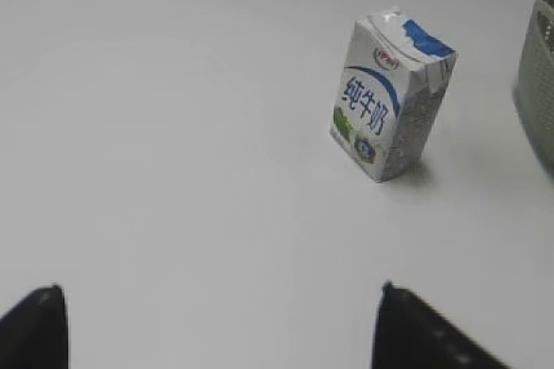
[request] What sign is the milk carton at <398, 66>'s horizontal offset from centre if rightward counts as positive, positive or negative?
[reply] positive
[request] After spinning the image a full circle, would the milk carton at <398, 66> lie right or left of centre?
[reply] right
